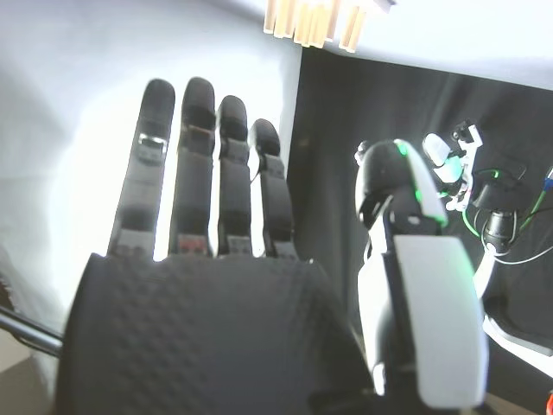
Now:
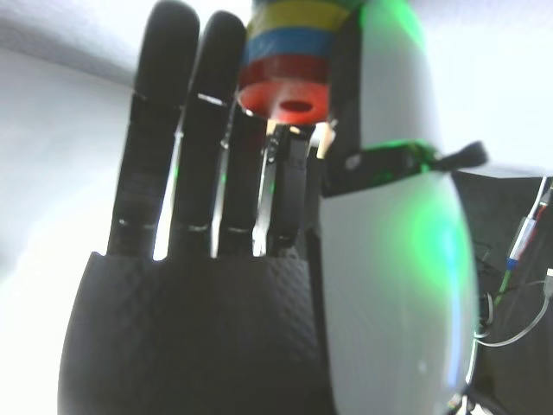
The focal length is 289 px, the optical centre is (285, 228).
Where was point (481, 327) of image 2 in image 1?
[502, 246]
